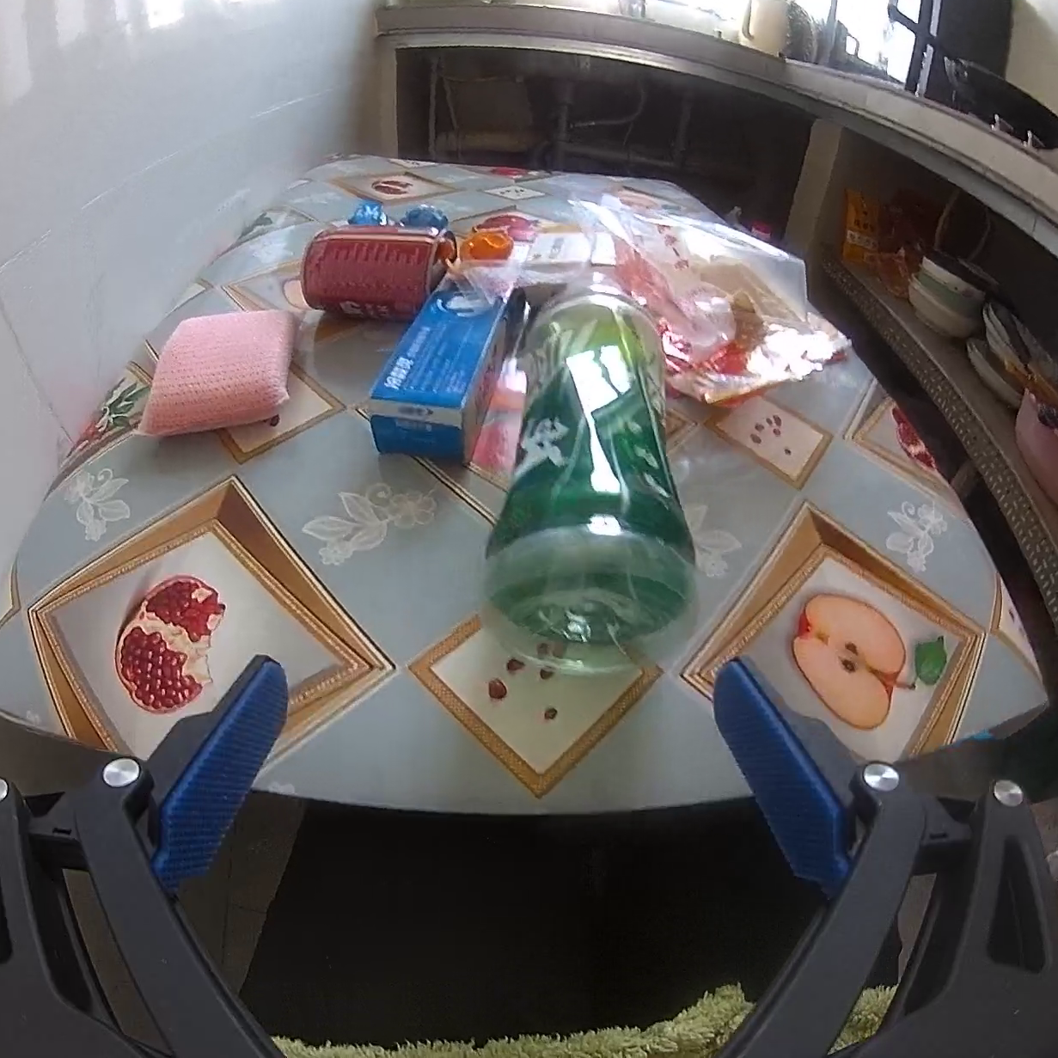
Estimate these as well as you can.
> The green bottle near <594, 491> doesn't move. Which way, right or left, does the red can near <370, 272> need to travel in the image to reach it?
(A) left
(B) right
B
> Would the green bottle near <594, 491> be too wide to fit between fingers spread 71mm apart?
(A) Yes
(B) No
B
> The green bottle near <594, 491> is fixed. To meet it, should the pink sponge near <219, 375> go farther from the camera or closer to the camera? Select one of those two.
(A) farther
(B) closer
B
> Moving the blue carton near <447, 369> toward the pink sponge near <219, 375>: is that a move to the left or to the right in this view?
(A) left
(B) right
A
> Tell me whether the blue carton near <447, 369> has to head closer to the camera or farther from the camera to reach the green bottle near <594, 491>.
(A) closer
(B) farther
A
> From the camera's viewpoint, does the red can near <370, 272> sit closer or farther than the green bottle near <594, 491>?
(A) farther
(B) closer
A
